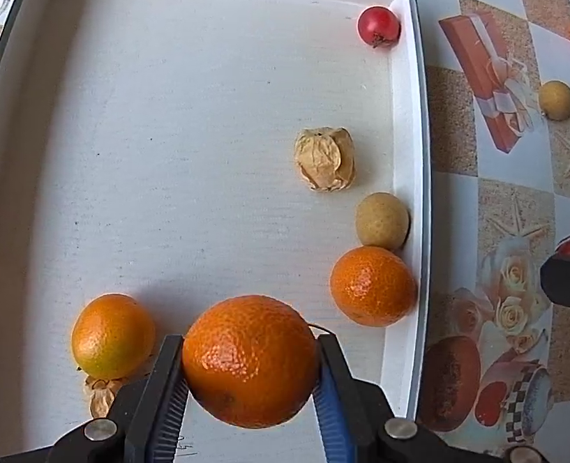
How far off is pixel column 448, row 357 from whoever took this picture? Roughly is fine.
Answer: 8 inches, roughly.
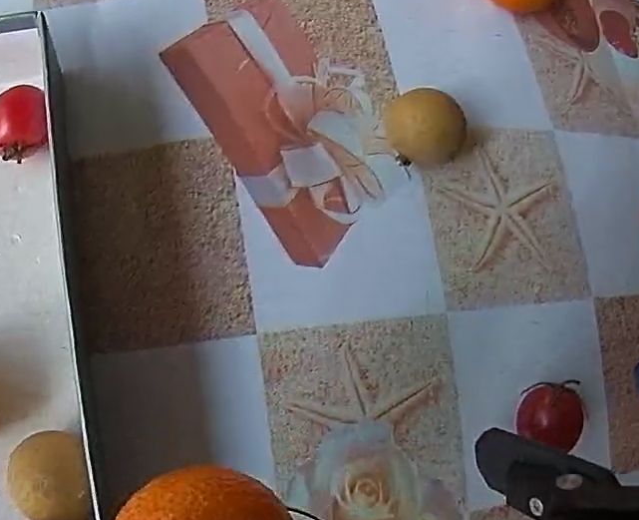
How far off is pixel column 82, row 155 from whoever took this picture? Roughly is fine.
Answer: 7 inches, roughly.
